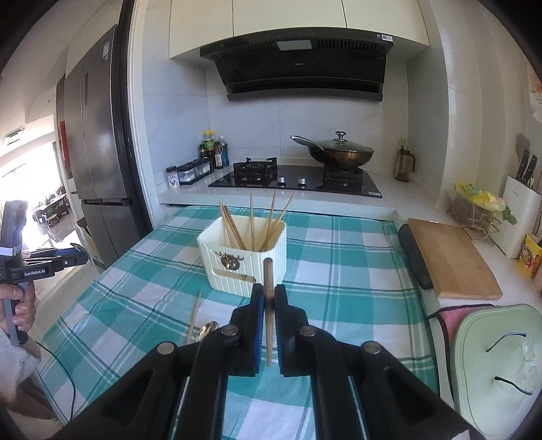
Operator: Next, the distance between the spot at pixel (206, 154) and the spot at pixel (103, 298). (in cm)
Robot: about 101 cm
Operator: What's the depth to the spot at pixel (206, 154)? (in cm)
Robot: about 117 cm
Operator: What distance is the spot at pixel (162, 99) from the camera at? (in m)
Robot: about 0.77 m
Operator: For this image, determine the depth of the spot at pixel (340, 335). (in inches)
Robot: about 13 in
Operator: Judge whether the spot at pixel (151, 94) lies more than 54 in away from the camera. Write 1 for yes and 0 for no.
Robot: 0
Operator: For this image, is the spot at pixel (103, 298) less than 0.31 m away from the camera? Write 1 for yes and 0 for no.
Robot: 0
